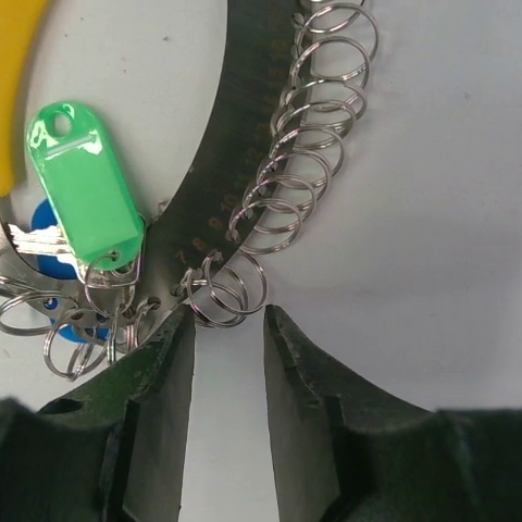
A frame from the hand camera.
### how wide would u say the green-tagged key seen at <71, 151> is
2.2 centimetres or so.

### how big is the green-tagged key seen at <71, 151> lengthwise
Somewhere around 4.8 centimetres.

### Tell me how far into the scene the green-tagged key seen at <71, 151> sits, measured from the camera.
The green-tagged key seen at <71, 151> sits about 12.9 centimetres away.

